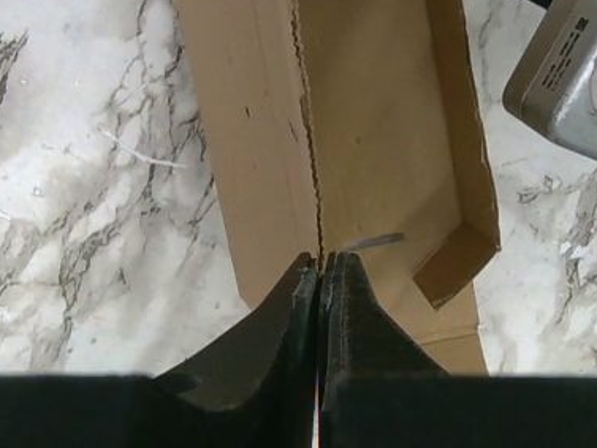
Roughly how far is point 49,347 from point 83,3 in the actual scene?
15.5 centimetres
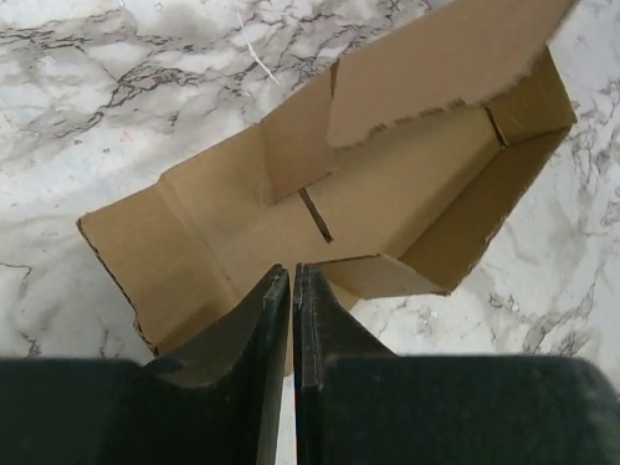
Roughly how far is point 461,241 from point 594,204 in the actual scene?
21.8 centimetres
